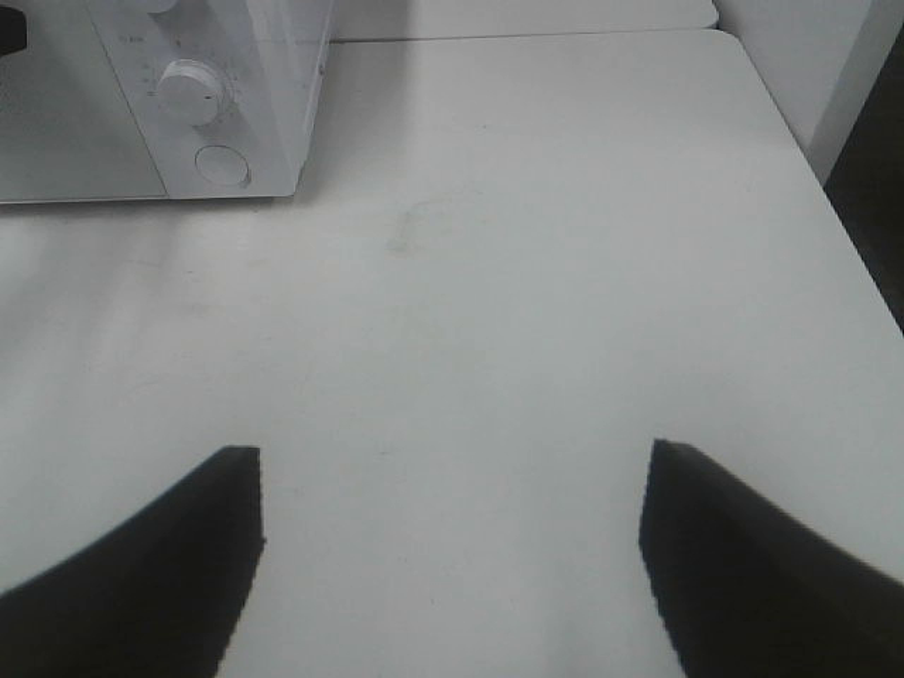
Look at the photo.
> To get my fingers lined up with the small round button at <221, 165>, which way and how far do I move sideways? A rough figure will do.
Left: 15 centimetres.
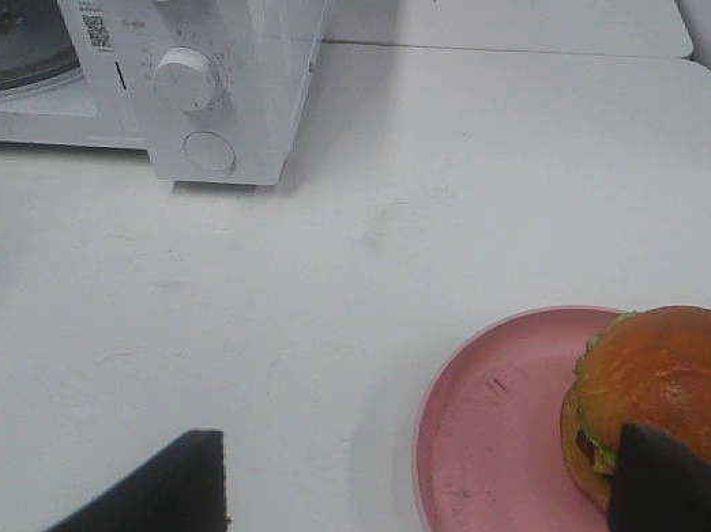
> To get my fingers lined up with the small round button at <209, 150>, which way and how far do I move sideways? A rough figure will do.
Left: 14 centimetres.
